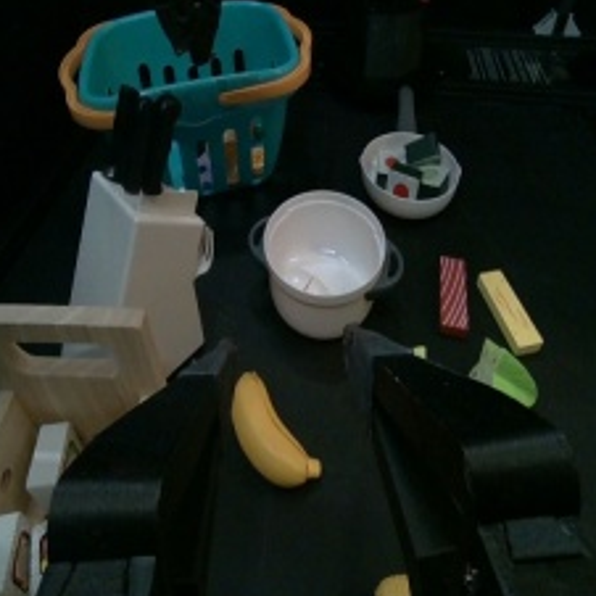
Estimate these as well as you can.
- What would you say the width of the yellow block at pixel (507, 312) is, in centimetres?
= 2.8
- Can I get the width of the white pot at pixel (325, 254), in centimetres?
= 11.7
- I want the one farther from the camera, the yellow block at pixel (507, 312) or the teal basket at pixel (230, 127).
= teal basket
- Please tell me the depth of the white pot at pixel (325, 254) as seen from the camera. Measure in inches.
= 17.7
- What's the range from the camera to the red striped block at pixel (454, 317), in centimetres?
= 40.1
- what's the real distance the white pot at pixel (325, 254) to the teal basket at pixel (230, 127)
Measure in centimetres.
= 15.6
